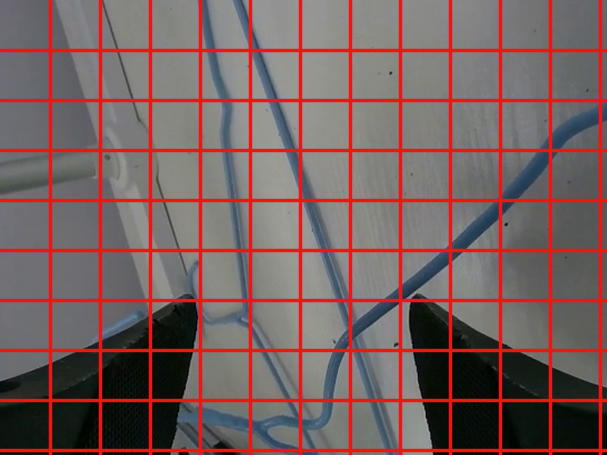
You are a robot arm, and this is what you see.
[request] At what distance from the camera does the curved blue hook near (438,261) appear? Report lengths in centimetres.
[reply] Approximately 17.3 cm
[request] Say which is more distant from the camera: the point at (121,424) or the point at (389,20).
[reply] The point at (389,20)
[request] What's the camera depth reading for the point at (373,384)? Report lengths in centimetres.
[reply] Approximately 23.1 cm
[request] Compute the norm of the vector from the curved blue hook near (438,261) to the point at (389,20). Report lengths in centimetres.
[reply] Approximately 9.2 cm
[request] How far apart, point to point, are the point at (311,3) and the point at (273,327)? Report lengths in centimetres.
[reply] Approximately 19.9 cm
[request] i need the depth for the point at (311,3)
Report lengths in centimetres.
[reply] Approximately 18.9 cm
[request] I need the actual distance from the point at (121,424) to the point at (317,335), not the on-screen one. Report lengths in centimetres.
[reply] Approximately 17.9 cm
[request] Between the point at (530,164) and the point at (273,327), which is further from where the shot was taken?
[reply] The point at (273,327)
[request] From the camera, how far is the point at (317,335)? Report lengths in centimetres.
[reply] Approximately 25.9 cm
